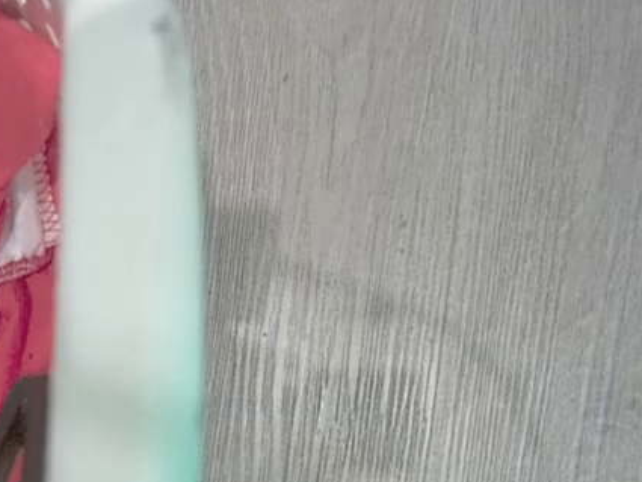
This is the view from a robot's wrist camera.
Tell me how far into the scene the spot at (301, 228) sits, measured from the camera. It's roughly 37.5 centimeters from the lens.
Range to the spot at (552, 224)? 40.4 centimeters.
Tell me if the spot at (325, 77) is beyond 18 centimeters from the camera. Yes.
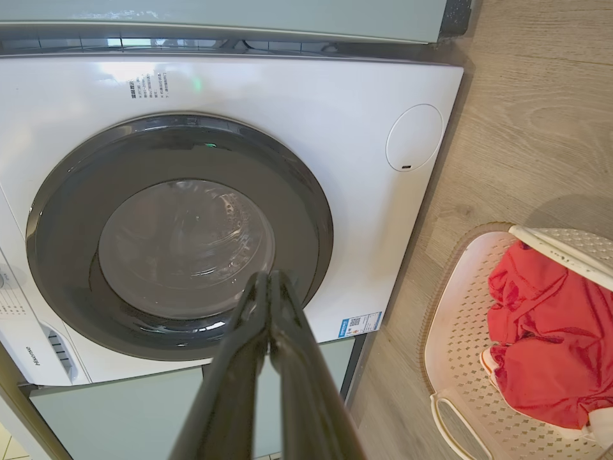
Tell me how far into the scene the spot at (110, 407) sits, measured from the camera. It's roughly 66.0 centimeters from the lens.
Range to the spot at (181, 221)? 50.9 centimeters.
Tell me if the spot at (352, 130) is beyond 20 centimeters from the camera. Yes.
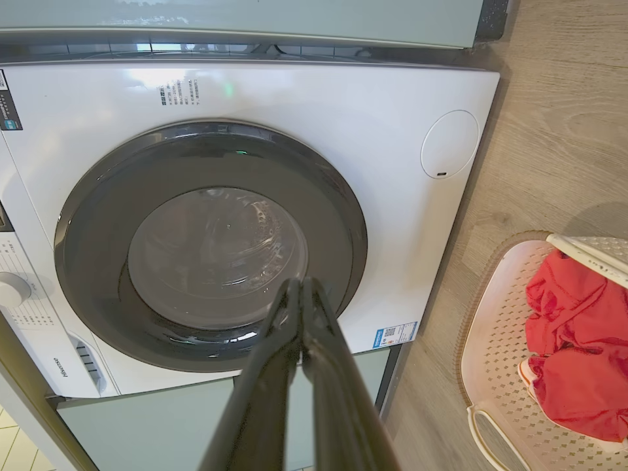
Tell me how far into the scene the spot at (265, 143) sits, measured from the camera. It's roughly 42.4 centimeters from the lens.
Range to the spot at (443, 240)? 66.9 centimeters.
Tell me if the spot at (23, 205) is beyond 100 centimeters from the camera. No.
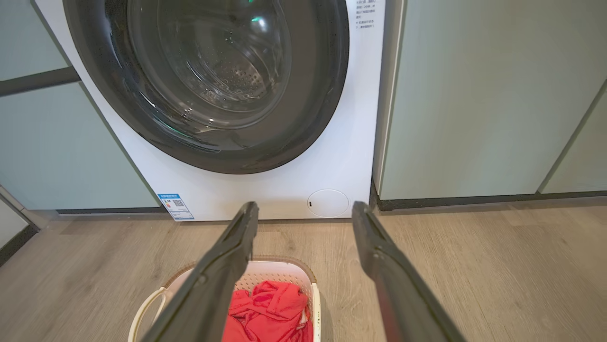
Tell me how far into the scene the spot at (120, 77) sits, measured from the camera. It's roughly 44.7 centimeters from the lens.
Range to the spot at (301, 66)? 40.4 centimeters.
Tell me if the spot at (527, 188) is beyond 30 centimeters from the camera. Yes.
